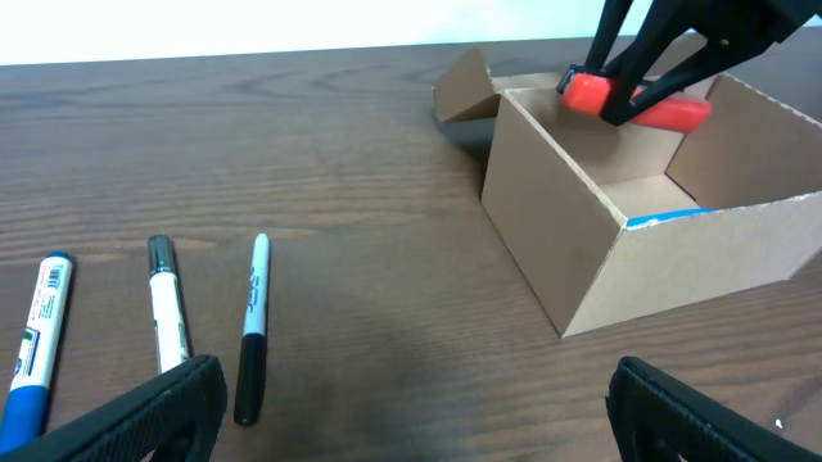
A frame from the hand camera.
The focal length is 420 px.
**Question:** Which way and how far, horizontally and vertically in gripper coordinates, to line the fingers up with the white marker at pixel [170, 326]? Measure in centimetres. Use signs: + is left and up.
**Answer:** (14.0, -8.2)

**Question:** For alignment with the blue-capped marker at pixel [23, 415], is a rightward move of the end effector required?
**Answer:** No

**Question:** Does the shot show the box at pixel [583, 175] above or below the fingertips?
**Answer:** Above

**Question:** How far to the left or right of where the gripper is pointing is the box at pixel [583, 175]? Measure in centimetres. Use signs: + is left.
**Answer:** -8.9

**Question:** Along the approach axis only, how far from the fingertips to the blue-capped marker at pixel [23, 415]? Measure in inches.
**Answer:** 2.8

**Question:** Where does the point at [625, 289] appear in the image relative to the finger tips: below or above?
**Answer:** Above

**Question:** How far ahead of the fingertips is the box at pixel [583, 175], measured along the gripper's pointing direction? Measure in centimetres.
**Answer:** 13.8

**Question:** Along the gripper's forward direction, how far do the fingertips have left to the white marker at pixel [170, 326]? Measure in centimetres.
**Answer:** 11.9

